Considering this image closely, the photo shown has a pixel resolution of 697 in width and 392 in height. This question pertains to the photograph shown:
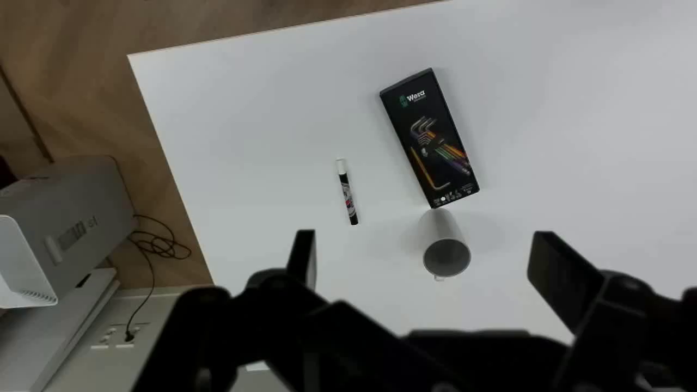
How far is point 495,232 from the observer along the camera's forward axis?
0.830 meters

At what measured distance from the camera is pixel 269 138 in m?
0.769

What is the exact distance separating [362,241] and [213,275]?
363 millimetres

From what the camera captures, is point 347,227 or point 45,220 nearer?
point 347,227

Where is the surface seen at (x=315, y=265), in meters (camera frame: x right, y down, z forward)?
(-0.013, 0.025, 0.145)

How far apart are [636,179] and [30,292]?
5.615 ft

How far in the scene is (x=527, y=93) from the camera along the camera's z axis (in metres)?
0.702

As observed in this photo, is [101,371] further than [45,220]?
Yes

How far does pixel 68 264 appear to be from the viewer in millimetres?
1372

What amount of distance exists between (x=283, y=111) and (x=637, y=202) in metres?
0.706

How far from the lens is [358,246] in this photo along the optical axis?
0.866 m

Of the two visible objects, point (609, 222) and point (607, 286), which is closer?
point (607, 286)

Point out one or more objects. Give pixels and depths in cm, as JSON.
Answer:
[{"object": "white appliance", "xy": [71, 228], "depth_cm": 138.9}, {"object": "flat black case", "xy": [430, 138], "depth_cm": 71.3}]

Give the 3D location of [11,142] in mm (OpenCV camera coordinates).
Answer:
(-1366, -223, 1614)

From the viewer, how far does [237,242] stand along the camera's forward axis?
881mm

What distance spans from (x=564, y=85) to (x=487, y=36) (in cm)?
16.2

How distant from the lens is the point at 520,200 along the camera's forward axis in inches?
31.27

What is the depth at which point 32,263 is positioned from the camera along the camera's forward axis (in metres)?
1.252
